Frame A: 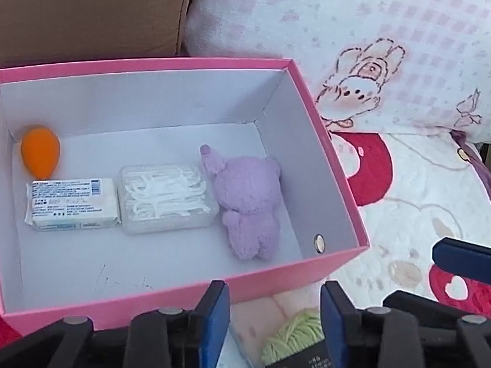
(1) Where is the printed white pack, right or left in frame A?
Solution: Left.
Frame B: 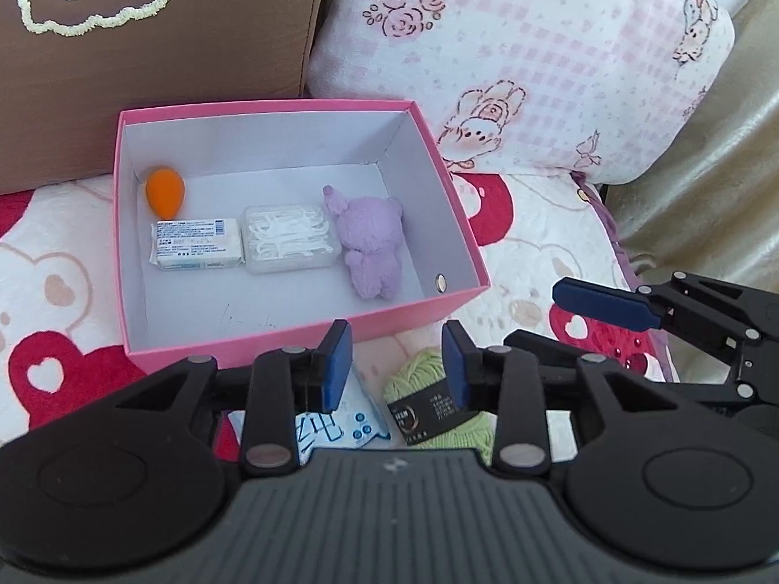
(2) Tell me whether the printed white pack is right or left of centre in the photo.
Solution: Left.
